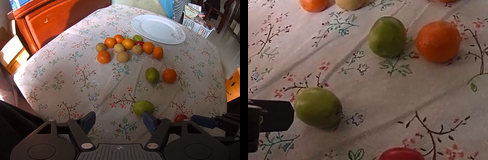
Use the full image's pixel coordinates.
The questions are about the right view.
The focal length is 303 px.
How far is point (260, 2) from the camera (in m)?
0.351
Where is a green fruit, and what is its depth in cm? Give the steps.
Location: (387, 37)
Edge pixels: (379, 56), (397, 19)
Size in the image = sqrt((397 - 379)^2 + (56 - 19)^2) = 41 px
Real size: about 3.2 cm
Distance from the camera = focal length * real size / size in the image = 303 * 3.2 / 41 = 23.6 cm
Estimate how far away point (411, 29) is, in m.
0.255
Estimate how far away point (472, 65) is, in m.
0.219
